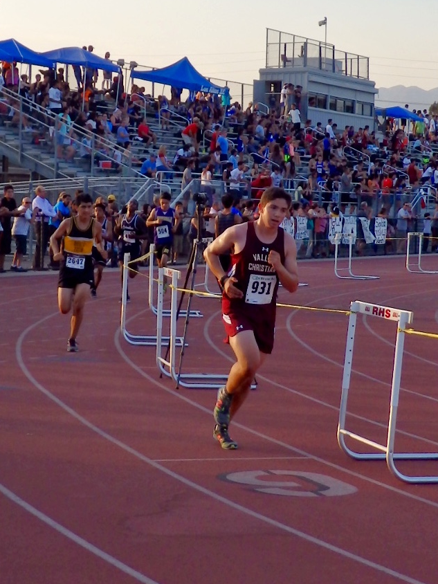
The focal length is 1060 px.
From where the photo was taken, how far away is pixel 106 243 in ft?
78.0

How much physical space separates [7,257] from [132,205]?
7.57 metres

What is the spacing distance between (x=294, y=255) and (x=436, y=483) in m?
1.87

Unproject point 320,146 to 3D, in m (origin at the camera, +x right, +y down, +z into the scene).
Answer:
(3.76, -5.38, 39.06)

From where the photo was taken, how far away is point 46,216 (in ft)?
76.0

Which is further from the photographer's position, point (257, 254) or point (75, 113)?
point (75, 113)

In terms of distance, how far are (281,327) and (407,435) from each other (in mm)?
7463

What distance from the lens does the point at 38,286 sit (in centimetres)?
2040

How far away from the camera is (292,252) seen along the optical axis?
7.52 metres

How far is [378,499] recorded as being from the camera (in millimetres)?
6349

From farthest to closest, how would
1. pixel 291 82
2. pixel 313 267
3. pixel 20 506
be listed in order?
pixel 291 82 → pixel 313 267 → pixel 20 506

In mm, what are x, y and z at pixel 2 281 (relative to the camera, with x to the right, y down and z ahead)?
(-4303, -199, 20944)

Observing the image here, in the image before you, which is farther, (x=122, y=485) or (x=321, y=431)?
(x=321, y=431)

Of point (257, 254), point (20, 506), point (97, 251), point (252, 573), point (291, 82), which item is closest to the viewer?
point (252, 573)

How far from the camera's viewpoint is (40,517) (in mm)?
5693

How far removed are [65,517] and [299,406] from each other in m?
4.05

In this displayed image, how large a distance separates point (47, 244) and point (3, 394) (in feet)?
47.5

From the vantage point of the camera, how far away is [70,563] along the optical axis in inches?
196

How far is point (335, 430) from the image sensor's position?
330 inches

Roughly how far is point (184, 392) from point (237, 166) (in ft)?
73.5

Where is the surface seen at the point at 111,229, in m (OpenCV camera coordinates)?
(-2.43, -1.41, 23.80)

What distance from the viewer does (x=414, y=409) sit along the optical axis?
9467mm

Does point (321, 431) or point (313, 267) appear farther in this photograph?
point (313, 267)
